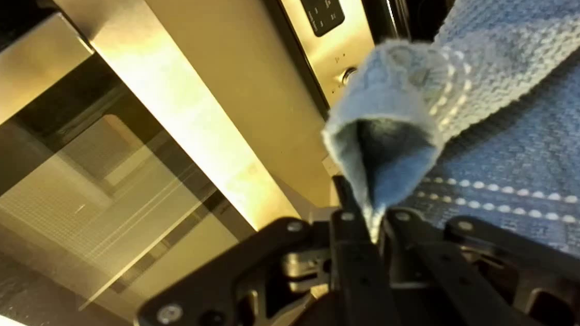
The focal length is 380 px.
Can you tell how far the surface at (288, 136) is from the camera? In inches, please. The depth is 37.9 inches.
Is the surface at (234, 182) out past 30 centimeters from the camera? Yes
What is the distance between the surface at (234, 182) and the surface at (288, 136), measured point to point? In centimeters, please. 52.1 centimeters or so.
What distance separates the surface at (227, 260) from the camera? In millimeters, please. It's about 105 millimeters away.
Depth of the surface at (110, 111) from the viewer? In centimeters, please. Somewhere near 35.3 centimeters.
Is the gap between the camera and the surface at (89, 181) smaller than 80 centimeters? Yes
